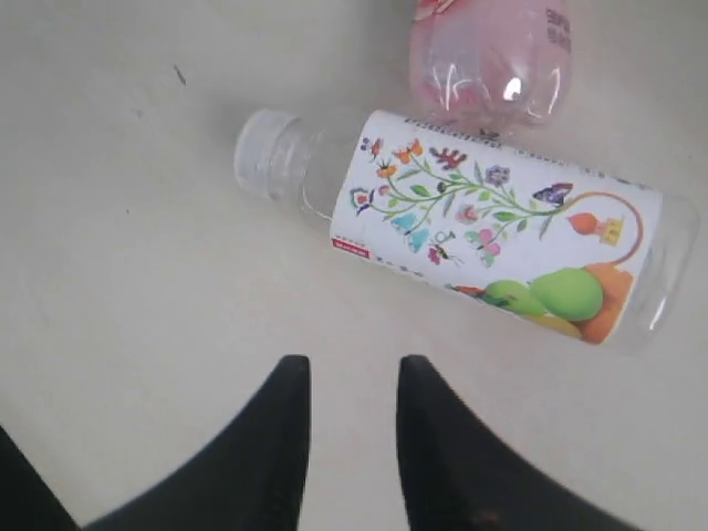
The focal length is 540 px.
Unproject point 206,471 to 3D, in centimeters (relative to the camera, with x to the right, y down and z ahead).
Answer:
(-1.9, 3.0, 7.3)

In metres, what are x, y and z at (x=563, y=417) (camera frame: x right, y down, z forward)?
(0.096, 0.079, 0.249)

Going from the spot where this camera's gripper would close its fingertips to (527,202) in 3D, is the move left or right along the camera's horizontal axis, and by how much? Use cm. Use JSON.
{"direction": "right", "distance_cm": 6.2}

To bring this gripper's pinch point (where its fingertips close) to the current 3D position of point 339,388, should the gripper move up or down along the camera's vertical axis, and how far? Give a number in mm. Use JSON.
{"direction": "down", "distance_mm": 38}

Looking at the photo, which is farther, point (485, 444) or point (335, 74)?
point (335, 74)

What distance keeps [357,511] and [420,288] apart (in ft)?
0.369

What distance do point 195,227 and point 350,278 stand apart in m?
0.089

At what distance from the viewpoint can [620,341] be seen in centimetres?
19.6

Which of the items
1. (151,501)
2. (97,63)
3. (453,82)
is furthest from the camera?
(97,63)

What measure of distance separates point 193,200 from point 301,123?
0.280 ft

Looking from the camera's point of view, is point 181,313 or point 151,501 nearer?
point 151,501

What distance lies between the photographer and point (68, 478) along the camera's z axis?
292 mm

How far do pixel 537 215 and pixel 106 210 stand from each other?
0.229m

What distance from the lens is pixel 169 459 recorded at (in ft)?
0.936

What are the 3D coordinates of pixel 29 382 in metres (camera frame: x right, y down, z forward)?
(-0.177, 0.075, 0.301)

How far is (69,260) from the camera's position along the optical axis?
12.00 inches

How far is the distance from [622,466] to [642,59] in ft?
0.607

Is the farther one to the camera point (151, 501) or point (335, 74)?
point (335, 74)

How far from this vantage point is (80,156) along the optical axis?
31.1cm

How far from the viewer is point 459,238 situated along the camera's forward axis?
20.3 centimetres

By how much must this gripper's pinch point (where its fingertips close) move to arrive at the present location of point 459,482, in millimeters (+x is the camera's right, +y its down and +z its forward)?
(12, -3, -49)

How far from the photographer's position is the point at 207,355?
0.931 feet

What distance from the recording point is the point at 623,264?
0.191 m

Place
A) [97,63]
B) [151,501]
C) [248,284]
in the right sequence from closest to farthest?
[151,501]
[248,284]
[97,63]

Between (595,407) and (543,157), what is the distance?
0.118 m

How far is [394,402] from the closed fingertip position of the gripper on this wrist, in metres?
0.153

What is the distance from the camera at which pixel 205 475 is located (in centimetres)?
7.2
